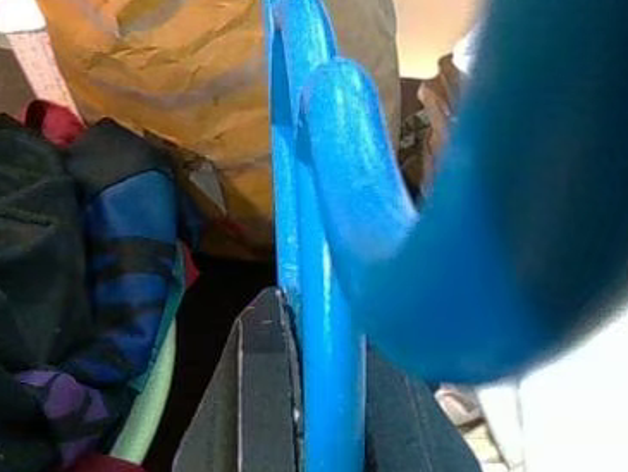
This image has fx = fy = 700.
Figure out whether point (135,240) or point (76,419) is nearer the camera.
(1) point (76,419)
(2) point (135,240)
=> (1) point (76,419)
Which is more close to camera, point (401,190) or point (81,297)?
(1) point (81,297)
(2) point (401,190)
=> (2) point (401,190)
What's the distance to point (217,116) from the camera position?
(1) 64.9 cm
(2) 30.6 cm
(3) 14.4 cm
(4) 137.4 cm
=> (2) 30.6 cm
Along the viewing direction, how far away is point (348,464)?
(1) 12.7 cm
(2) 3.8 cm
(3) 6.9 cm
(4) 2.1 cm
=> (3) 6.9 cm
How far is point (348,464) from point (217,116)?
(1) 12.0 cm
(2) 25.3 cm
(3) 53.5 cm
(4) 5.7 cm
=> (2) 25.3 cm
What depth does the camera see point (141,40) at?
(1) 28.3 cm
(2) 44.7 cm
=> (1) 28.3 cm
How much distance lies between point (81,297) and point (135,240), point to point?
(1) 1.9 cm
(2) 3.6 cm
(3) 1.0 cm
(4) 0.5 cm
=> (2) 3.6 cm
